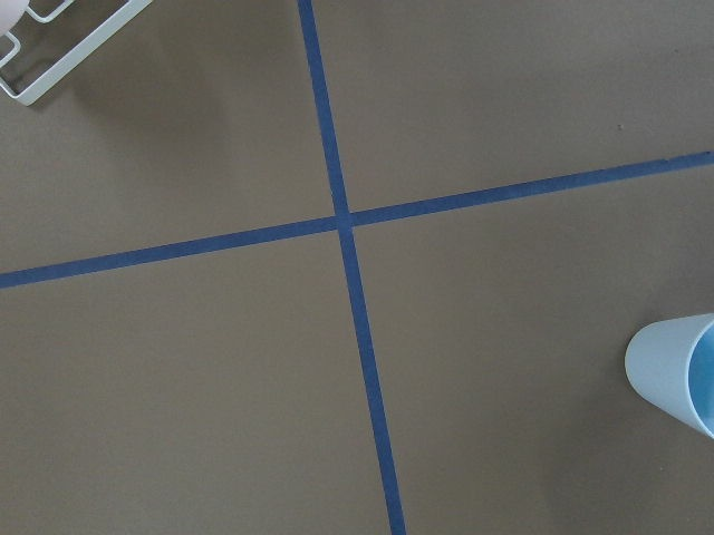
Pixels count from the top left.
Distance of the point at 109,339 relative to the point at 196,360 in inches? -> About 2.4 in, straight-line.
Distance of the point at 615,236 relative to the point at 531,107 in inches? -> About 4.3 in, straight-line.
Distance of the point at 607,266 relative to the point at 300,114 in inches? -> About 9.5 in, straight-line.
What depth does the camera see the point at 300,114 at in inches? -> Around 14.3 in.
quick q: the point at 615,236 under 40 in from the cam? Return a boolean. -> True
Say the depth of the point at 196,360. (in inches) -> It's 14.0 in away.
